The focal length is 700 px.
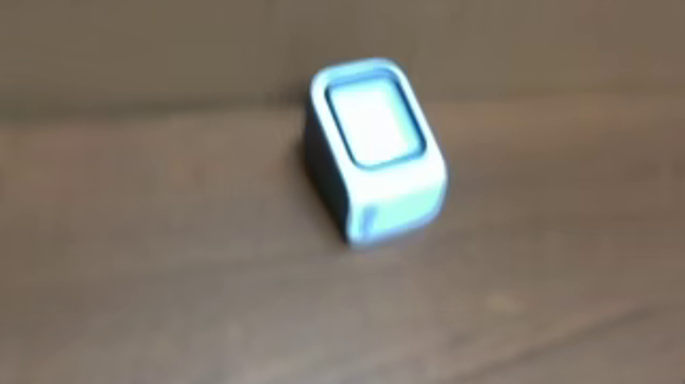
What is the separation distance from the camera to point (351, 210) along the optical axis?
54.3 cm

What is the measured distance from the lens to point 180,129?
0.62m

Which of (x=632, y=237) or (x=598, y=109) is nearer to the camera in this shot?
(x=632, y=237)

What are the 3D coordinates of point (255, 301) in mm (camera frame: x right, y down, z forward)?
(-66, 82, 526)

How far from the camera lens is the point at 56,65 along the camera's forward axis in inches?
22.51

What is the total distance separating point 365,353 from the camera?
1.702 feet

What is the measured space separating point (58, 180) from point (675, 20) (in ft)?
2.05

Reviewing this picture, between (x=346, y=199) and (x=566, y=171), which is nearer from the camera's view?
(x=346, y=199)

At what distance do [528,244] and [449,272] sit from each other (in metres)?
0.09

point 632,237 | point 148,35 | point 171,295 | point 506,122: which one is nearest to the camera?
point 171,295

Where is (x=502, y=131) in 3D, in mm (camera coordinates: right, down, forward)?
(159, -62, 700)

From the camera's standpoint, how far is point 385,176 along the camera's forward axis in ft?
1.79

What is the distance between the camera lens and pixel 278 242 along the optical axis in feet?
1.86

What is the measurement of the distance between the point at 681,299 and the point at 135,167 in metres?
0.48

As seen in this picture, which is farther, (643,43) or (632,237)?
(643,43)

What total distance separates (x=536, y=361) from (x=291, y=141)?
0.28m

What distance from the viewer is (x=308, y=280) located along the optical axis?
0.55m

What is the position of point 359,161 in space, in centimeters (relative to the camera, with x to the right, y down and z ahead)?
(1.3, -2.5, 54.4)

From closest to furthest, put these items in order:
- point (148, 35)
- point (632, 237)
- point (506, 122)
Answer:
point (148, 35) → point (632, 237) → point (506, 122)

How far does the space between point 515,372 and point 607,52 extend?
378 millimetres

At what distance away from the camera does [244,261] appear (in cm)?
54.8

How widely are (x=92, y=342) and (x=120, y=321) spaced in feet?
0.08

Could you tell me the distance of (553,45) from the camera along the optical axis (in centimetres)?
70.5
